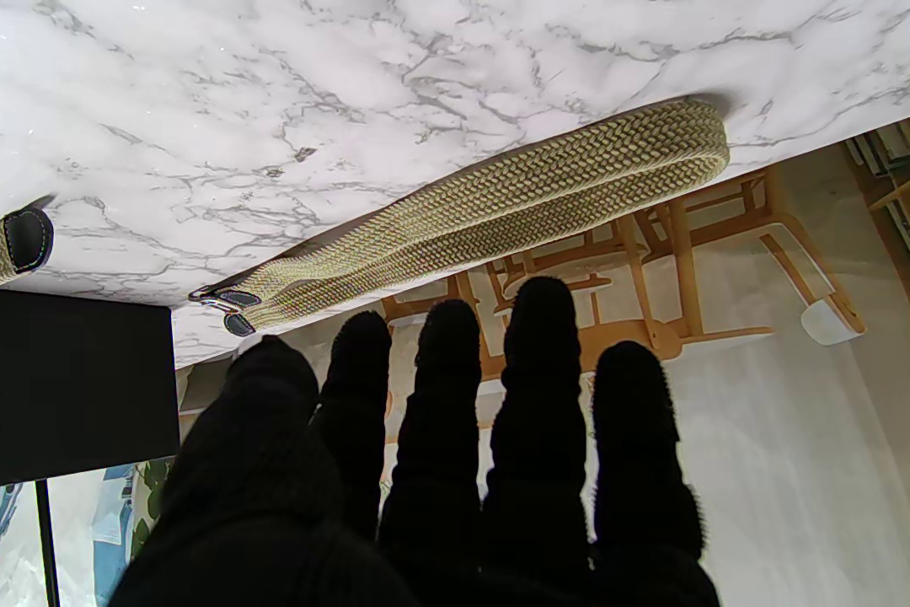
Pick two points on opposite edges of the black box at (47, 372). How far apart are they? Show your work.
Physical size ≈ 14.3 cm
Edge pixels: (41, 294), (55, 476)
Size in the image = sqrt((55 - 41)^2 + (476 - 294)^2) = 183 px
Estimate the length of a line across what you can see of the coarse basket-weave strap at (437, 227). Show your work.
Physical size ≈ 40.7 cm
Edge pixels: (223, 301), (724, 130)
Size in the image = sqrt((724 - 223)^2 + (301 - 130)^2) = 529 px
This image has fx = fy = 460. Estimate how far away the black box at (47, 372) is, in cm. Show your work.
Depth = focal length * physical size / size in the image = 460 * 14.3 / 183 = 35.9 cm
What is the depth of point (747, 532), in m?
0.48
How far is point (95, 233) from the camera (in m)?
0.29
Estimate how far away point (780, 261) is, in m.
0.53
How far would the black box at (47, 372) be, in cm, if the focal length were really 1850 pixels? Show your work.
Depth = focal length * physical size / size in the image = 1850 * 14.3 / 183 = 144.6 cm
